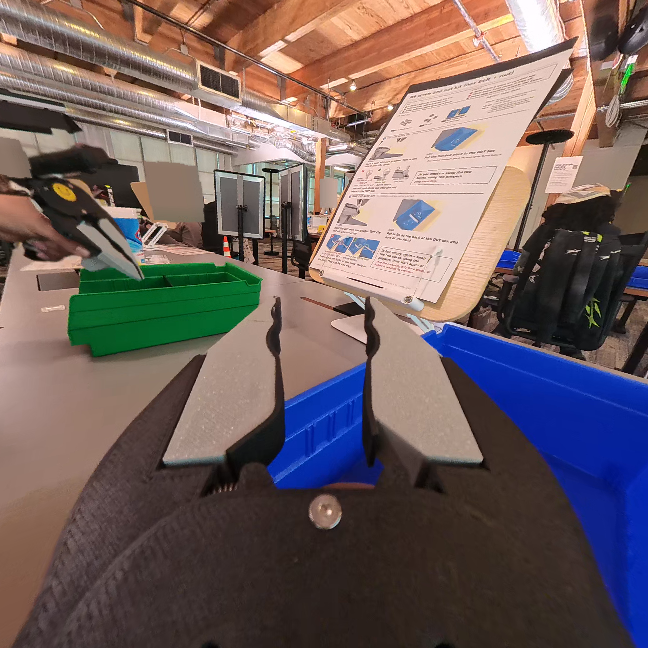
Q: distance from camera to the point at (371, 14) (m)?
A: 3.511 m
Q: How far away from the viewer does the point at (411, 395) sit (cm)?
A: 7.8 cm
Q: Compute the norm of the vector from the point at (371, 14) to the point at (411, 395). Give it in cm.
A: 532.2 cm
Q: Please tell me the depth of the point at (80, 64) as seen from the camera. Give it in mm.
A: 4671 mm
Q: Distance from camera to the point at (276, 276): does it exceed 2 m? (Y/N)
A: N
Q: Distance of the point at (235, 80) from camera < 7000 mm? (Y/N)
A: Y
